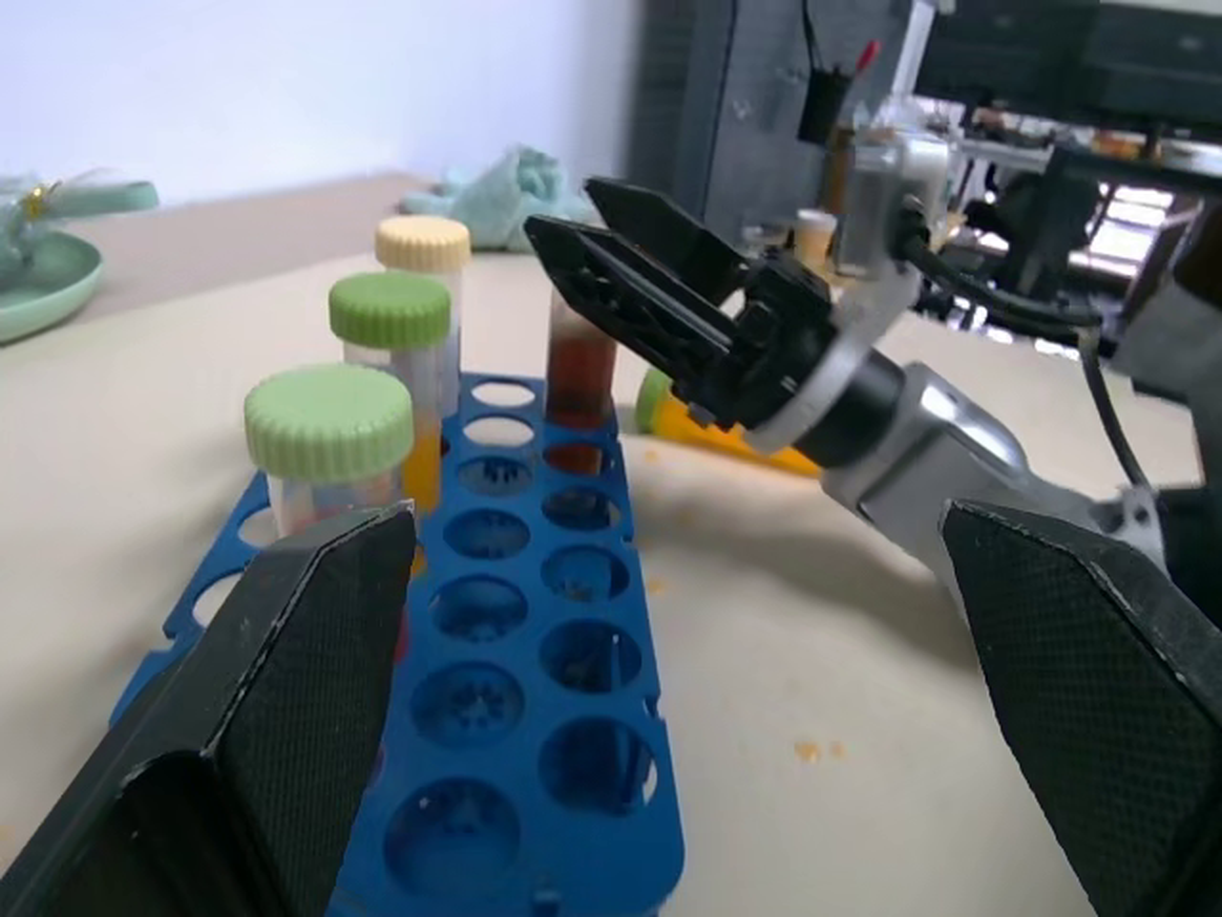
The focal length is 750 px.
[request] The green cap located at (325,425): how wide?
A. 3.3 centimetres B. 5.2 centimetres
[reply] A
